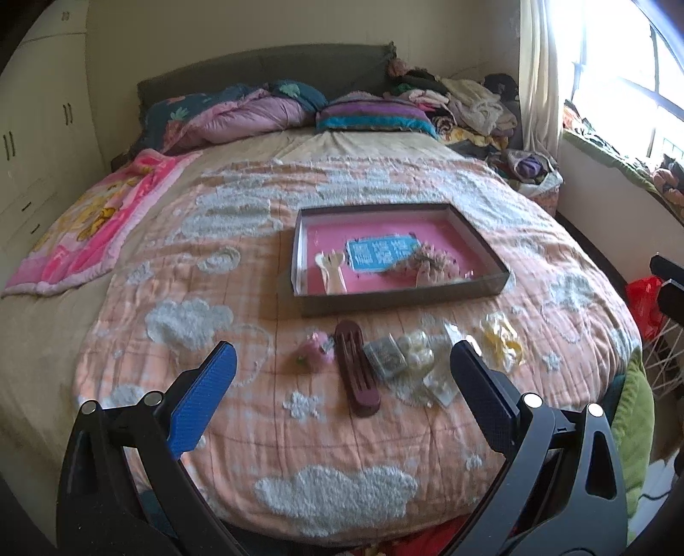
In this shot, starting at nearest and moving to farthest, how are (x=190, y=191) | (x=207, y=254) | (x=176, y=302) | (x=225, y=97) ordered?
(x=176, y=302), (x=207, y=254), (x=190, y=191), (x=225, y=97)

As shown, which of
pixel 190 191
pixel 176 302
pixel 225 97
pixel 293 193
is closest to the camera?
pixel 176 302

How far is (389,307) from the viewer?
325mm

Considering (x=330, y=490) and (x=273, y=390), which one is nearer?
(x=330, y=490)

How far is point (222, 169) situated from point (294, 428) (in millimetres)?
805

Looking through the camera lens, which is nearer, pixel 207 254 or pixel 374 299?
pixel 374 299

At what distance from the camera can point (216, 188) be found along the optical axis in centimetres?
64.5

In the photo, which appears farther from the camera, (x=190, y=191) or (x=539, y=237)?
(x=190, y=191)

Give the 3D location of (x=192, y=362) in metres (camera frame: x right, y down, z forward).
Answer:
(-0.178, 0.108, 0.265)

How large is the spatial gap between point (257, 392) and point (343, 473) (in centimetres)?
12.1

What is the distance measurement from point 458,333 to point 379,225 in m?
0.262

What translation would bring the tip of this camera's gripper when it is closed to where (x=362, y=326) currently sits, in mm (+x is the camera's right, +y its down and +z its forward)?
(26, 30, 181)

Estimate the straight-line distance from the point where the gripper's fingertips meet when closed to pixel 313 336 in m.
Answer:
0.143

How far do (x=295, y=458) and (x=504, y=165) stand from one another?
180.1 centimetres

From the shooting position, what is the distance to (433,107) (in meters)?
1.412

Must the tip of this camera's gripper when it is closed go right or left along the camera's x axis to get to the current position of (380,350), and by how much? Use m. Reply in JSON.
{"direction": "right", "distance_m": 0.041}

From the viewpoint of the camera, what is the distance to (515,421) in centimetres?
5.7

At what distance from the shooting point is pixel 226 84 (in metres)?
1.519

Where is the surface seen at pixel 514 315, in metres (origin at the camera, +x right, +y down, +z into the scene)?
(0.248, 0.061, 0.313)

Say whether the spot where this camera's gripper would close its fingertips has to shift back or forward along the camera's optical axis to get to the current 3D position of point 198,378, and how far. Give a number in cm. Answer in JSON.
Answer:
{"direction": "back", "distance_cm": 5.3}

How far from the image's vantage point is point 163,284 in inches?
14.36

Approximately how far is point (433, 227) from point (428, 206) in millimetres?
47

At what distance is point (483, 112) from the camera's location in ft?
4.423

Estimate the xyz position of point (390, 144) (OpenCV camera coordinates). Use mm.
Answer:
(202, -523, 976)

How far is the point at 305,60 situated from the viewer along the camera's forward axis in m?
1.532

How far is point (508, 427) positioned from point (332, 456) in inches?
7.93

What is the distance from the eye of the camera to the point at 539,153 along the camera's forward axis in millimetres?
1272
